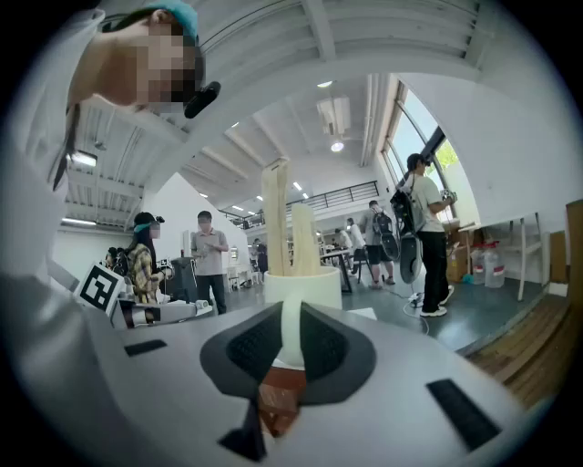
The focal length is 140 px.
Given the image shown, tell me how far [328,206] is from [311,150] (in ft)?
10.323

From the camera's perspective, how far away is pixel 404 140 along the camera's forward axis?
3.171 metres

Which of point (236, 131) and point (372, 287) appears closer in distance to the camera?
point (372, 287)

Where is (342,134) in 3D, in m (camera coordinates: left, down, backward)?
(-2.144, -4.433, -5.119)

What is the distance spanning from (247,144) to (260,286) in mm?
6266

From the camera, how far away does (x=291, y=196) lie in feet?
26.701

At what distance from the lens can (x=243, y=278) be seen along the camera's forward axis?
187.14 inches

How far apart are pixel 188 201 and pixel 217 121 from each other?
2.954 meters

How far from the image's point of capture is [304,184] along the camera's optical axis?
763.6cm

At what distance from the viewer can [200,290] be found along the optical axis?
5.422 ft

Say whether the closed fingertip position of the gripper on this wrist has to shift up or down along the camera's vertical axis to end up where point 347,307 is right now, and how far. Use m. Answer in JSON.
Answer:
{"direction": "down", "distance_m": 0.999}

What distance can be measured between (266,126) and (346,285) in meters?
6.516

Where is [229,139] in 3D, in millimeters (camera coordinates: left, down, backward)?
(2844, -4202, -5008)

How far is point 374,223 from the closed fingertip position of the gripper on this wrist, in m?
2.575

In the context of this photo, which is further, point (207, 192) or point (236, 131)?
point (207, 192)

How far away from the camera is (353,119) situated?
4331 mm

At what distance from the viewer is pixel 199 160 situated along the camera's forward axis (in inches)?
212.52

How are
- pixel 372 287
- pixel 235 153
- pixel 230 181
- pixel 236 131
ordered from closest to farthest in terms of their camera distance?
pixel 372 287
pixel 236 131
pixel 235 153
pixel 230 181

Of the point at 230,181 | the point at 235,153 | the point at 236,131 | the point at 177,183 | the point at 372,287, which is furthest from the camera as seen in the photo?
the point at 230,181

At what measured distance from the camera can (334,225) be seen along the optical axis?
7.568 metres

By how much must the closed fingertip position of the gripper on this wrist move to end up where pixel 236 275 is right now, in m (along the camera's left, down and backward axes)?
(1.925, 1.345, -4.223)

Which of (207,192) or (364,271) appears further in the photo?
(207,192)

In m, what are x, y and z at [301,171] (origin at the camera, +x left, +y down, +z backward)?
(-0.467, -3.573, -7.310)

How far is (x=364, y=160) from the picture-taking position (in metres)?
6.094

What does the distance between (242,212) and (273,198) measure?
935.0cm

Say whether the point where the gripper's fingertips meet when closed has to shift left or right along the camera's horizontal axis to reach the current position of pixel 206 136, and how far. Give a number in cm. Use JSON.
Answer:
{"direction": "left", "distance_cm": 109.7}

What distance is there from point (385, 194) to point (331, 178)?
2.885 meters
